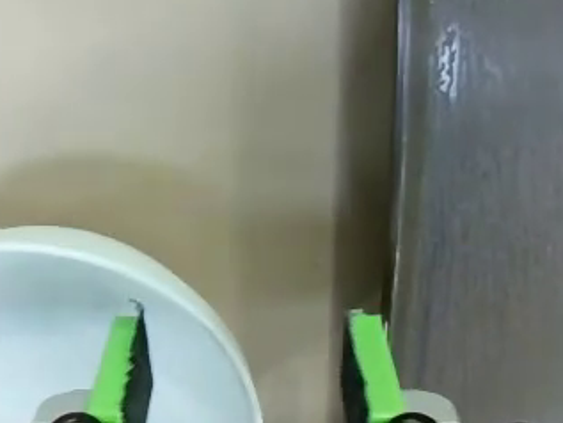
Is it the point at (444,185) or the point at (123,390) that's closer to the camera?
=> Of the point at (444,185) and the point at (123,390), the shallower in depth is the point at (123,390).
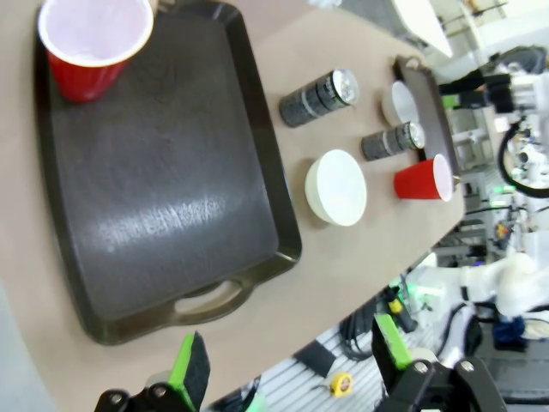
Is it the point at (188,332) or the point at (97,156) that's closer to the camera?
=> Of the point at (188,332) and the point at (97,156), the shallower in depth is the point at (97,156).
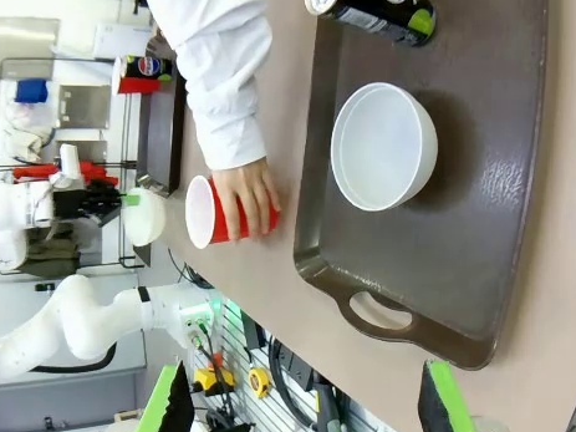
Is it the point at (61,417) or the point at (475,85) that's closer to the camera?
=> Of the point at (61,417) and the point at (475,85), the shallower in depth is the point at (475,85).
